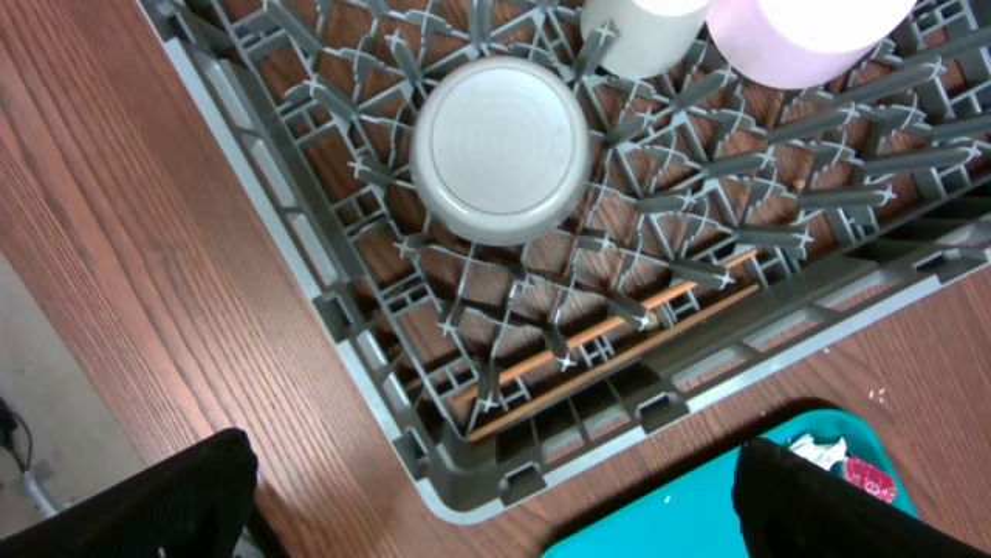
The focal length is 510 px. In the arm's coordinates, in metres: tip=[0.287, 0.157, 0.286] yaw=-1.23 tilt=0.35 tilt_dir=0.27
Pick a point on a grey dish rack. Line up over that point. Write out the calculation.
Grey dish rack: at (903, 250)
Spot straight below the gripper: (485, 286)
Gap right in the picture: about 0.275 m
Gap up in the picture: about 0.032 m
Picture right, in the arm's axes = (cos(yaw), sin(yaw)) = (cos(-1.23), sin(-1.23)) = (0.334, -0.942)
Picture up, in the arm's axes = (-sin(yaw), cos(yaw)) = (0.942, 0.334)
Move = gap right * picture right + gap up * picture up = 0.275 * (0.334, -0.942) + 0.032 * (0.942, 0.334) = (0.122, -0.248) m
Goal = tip + move = (0.287, 0.157) + (0.122, -0.248) = (0.409, -0.091) m
Distance to move = sqrt(0.122^2 + (-0.248)^2) = 0.276 m
Lined up to begin with (within 0.02 m)? 0.276 >= 0.02, so no
